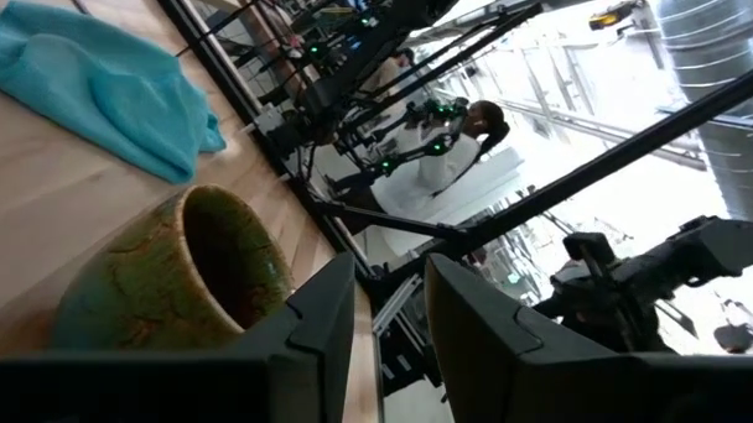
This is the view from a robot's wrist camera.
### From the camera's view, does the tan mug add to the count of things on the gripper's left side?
yes

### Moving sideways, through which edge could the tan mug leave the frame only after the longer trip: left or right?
right

